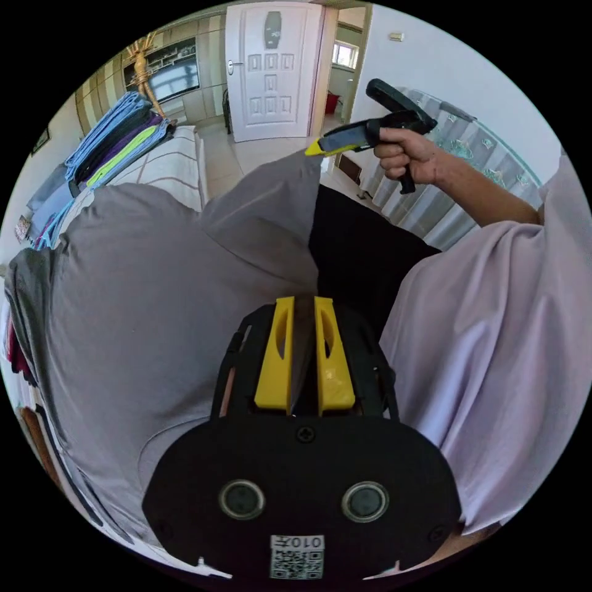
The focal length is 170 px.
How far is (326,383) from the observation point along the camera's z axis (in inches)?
2.71

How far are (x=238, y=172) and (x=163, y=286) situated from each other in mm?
1676

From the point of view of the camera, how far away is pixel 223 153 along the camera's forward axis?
57.25 inches

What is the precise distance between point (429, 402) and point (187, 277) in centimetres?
28.4

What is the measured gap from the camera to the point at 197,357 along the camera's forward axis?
6.38 inches

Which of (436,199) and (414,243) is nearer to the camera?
(414,243)

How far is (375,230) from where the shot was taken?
0.830 feet

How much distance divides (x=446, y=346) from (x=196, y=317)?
24.8 centimetres

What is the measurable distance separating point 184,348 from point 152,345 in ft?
0.14

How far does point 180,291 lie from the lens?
0.587 ft

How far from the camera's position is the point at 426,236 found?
2.608ft

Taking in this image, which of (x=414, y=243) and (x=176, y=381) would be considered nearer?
(x=176, y=381)

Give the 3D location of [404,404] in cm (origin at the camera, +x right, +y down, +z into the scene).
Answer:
(10.0, 9.5, 12.6)

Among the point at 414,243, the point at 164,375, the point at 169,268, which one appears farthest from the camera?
the point at 414,243

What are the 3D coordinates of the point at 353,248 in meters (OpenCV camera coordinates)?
(0.083, -0.080, 0.243)

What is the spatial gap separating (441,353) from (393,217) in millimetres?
1244

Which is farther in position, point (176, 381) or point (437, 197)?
point (437, 197)

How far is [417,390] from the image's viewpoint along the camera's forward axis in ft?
0.40

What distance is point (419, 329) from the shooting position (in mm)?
147

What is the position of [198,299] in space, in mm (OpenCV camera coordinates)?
(-114, -3, 180)

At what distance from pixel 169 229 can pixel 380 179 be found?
4.465 ft

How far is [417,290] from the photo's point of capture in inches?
6.74

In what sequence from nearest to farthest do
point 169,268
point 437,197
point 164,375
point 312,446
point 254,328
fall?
point 312,446, point 254,328, point 164,375, point 169,268, point 437,197
